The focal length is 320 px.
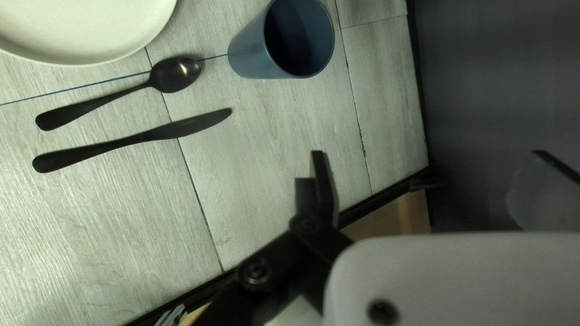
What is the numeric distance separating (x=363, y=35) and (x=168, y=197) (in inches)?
16.35

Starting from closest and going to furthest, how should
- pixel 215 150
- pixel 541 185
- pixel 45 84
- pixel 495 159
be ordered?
pixel 541 185 → pixel 45 84 → pixel 215 150 → pixel 495 159

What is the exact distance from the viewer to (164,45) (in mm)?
416

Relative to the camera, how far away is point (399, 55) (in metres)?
0.609

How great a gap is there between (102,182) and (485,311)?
0.430 metres

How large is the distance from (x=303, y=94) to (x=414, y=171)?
0.308 metres

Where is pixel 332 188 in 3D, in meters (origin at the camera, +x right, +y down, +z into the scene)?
(0.017, 0.011, 0.121)

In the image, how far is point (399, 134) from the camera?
63.6 cm

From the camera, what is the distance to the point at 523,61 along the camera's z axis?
1.700 feet

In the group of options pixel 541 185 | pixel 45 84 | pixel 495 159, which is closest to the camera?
pixel 541 185

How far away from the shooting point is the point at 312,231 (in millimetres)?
104

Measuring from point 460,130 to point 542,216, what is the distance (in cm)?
56.5

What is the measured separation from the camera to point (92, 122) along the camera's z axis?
389 mm

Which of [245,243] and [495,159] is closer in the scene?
[245,243]

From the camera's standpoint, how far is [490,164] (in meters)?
0.601

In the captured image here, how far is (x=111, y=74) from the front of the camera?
1.287ft

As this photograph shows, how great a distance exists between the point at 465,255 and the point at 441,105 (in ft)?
2.142

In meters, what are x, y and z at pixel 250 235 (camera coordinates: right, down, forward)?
(-0.056, 0.118, 0.509)

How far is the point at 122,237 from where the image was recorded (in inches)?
16.57

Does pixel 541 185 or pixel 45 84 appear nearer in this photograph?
pixel 541 185

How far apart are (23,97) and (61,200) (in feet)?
0.401

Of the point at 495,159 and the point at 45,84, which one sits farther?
the point at 495,159

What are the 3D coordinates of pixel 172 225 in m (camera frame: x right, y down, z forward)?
(-0.157, 0.090, 0.450)
